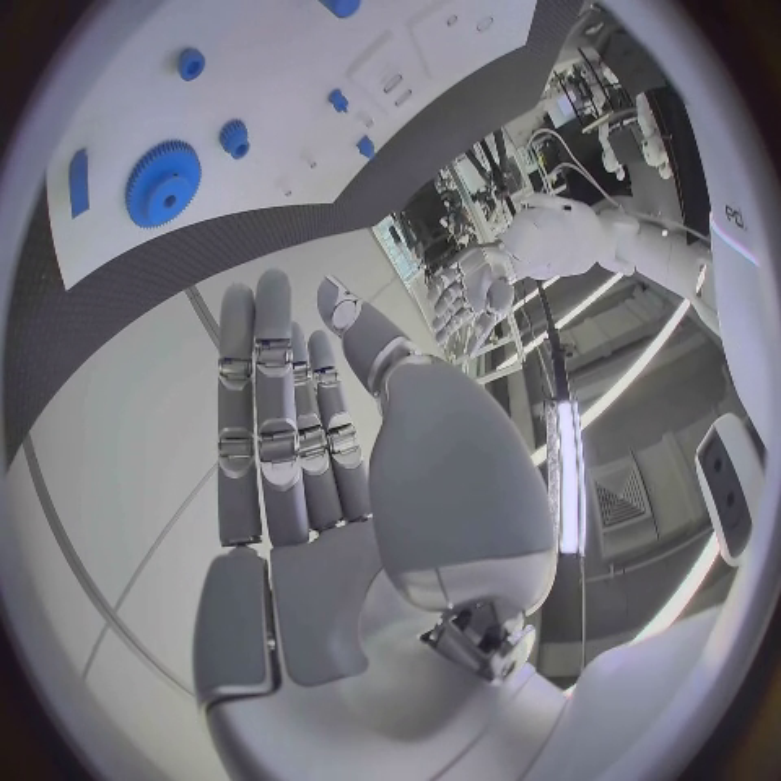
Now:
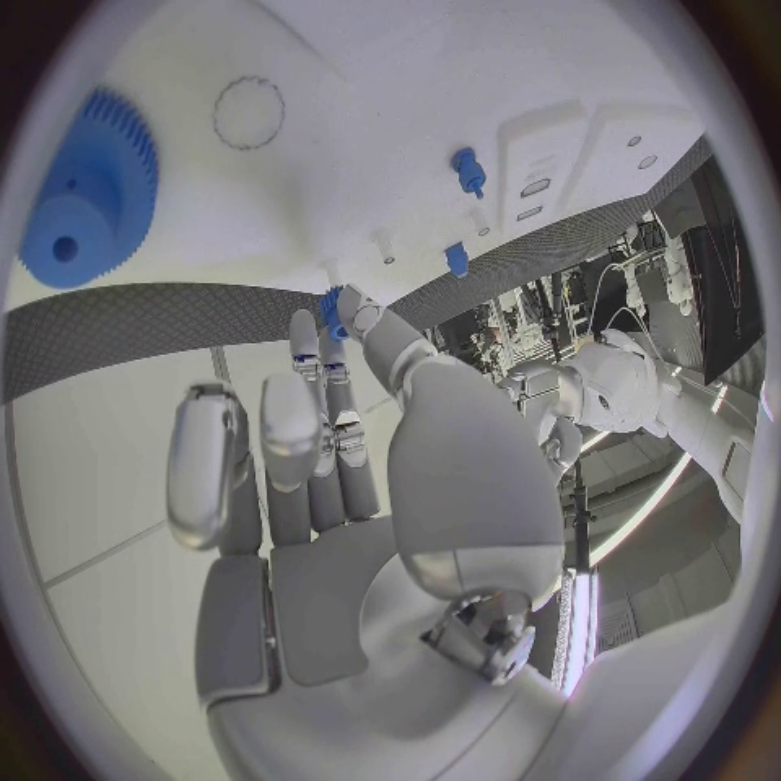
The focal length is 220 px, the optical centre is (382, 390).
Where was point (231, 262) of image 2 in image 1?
[222, 204]
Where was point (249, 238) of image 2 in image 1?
[230, 186]
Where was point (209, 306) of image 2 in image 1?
[209, 240]
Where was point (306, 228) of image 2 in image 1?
[259, 169]
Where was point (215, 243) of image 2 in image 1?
[213, 195]
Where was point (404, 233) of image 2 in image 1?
[318, 147]
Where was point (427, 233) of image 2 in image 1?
[334, 140]
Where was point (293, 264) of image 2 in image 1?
[256, 192]
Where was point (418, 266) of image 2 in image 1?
[341, 162]
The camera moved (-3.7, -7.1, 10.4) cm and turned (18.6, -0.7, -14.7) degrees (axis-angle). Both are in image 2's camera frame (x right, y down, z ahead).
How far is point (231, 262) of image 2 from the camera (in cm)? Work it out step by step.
Match in image 1: (222, 204)
Lens distortion: too large to triangulate
Depth ≈ 10.0 cm
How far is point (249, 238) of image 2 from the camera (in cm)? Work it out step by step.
Match in image 1: (230, 186)
Lens distortion: too large to triangulate
Depth ≈ 9.2 cm
